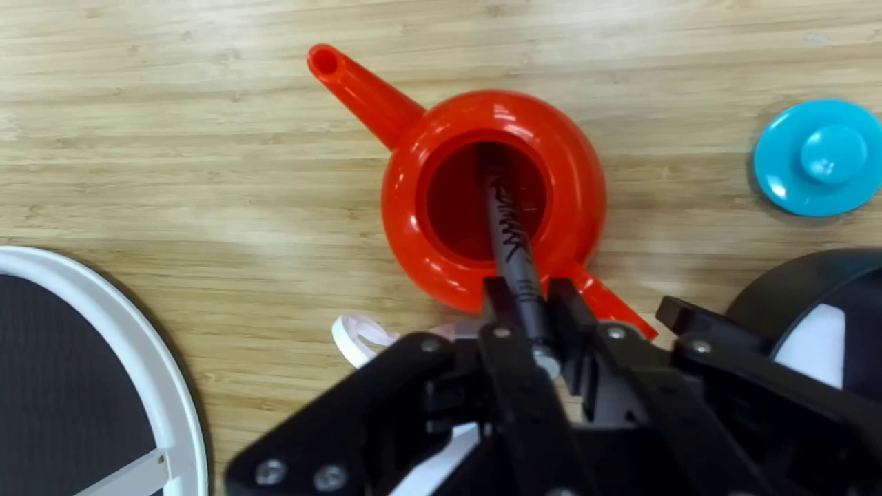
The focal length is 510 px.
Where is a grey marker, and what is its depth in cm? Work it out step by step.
Pixel: (515, 267)
Edges: (496, 265), (532, 256)
Size in the image = √((532 − 496)² + (265 − 256)²) = 37 px
Physical size ≈ 1.3 cm
Distance = focal length × physical size ÷ size in the image = 510 × 1.3 ÷ 37 = 17.9 cm
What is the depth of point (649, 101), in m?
0.269
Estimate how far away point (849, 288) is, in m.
0.239
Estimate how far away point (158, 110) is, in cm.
33.5
